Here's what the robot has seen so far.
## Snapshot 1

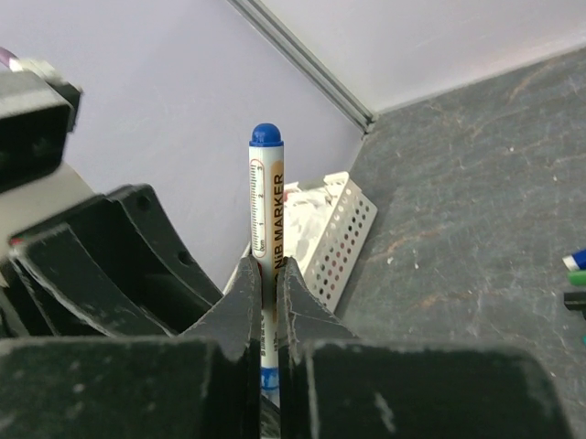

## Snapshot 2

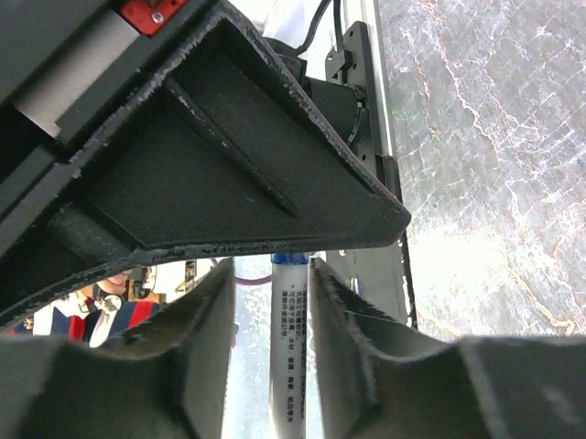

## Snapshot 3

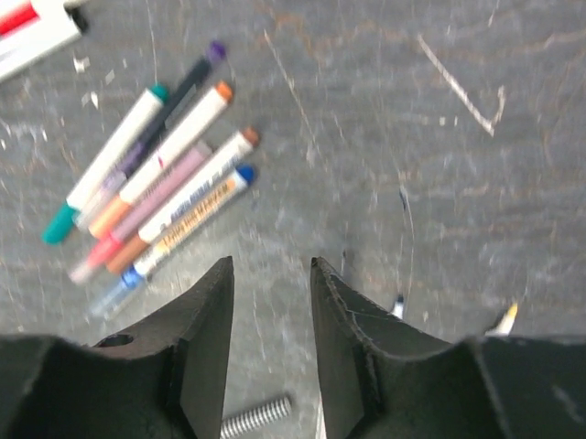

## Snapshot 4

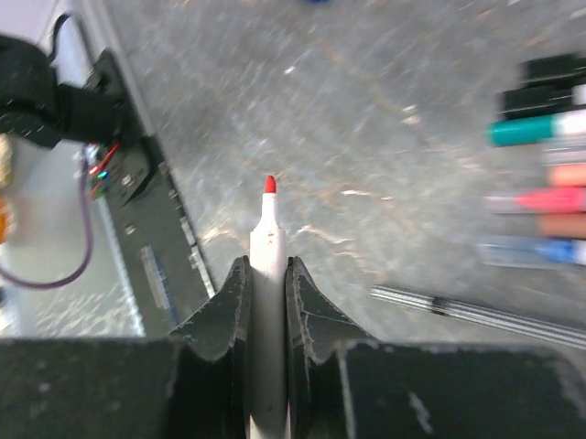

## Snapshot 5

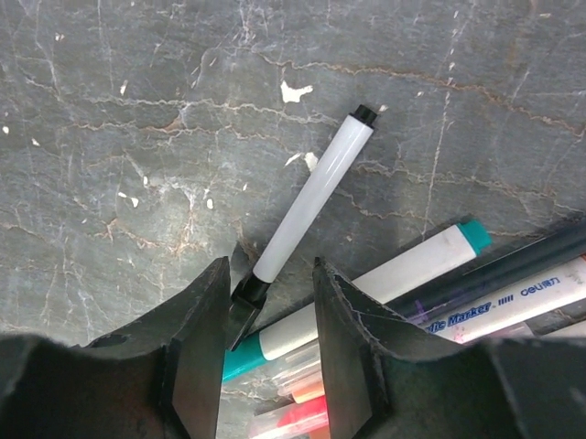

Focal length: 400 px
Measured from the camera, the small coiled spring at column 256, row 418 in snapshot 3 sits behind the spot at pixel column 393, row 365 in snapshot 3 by 19.4cm.
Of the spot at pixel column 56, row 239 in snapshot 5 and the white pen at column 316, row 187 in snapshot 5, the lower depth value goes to the white pen at column 316, row 187 in snapshot 5.
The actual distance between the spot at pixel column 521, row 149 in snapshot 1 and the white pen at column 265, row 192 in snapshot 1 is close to 45.9cm.
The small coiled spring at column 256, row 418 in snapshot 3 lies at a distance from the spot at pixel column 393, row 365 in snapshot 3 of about 22.2cm.
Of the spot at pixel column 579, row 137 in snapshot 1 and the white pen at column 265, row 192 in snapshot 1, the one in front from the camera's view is the white pen at column 265, row 192 in snapshot 1.
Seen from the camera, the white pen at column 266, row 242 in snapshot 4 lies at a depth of 13.1cm.
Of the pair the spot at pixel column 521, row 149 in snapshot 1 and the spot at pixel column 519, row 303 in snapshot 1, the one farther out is the spot at pixel column 521, row 149 in snapshot 1.
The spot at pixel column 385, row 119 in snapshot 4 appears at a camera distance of 25.4cm.
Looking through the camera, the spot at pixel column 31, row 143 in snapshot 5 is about 15.5cm away.
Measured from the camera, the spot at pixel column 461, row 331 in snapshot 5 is 14.3cm away.
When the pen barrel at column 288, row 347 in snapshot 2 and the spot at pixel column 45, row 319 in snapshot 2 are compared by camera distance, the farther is the spot at pixel column 45, row 319 in snapshot 2.
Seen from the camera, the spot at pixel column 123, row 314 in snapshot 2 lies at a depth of 106.1cm.
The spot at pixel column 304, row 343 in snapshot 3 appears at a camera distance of 23.6cm.
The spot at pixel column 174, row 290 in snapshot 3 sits 24.4cm from the camera.
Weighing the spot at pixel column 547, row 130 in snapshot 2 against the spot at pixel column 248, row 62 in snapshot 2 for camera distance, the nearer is the spot at pixel column 248, row 62 in snapshot 2.
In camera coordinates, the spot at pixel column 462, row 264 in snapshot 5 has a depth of 14.5cm.
